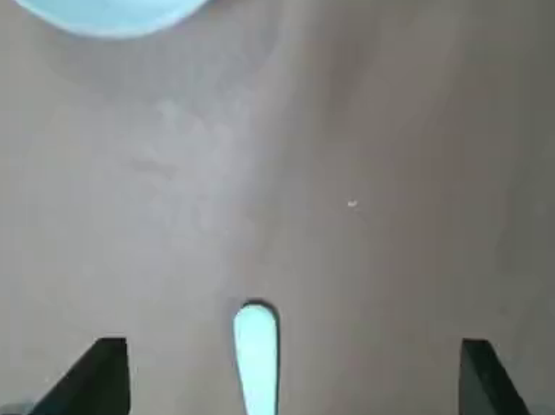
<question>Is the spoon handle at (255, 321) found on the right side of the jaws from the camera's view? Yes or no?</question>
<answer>No.</answer>
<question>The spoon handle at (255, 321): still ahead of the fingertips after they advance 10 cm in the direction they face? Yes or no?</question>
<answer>Yes.</answer>
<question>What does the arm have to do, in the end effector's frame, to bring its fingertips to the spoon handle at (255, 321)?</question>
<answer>3.4 cm left; 5.6 cm down; 15.2 cm forward.</answer>
